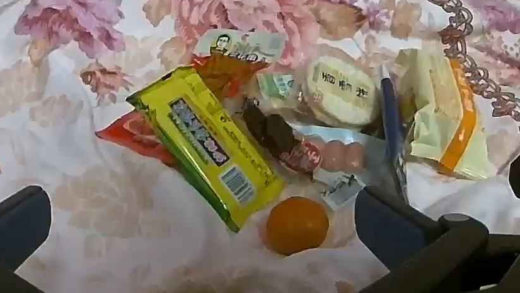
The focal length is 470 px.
Left/right direction to push the round rice-cracker pack at <342, 91> to the yellow-green packet at <207, 146>: left.
Along the image's vertical axis, the yellow-green packet at <207, 146> is displaced from the round rice-cracker pack at <342, 91> in this direction: down.
In this photo, the way the yellow-green packet at <207, 146> must go, left or right, to reach the dark blue packet at <389, 120> is right.
To place the cream-and-orange packet at <446, 115> at the round rice-cracker pack at <342, 91>, the robot would have to move it horizontally to the left in the image.
